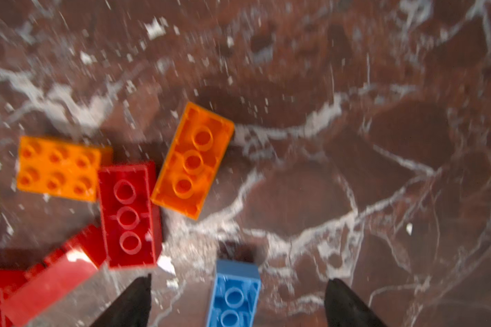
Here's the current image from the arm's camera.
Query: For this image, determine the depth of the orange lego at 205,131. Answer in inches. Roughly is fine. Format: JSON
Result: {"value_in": 6}
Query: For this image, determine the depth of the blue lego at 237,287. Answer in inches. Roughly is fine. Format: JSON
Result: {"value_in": 6}
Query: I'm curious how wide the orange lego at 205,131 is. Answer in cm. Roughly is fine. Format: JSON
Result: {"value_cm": 3}
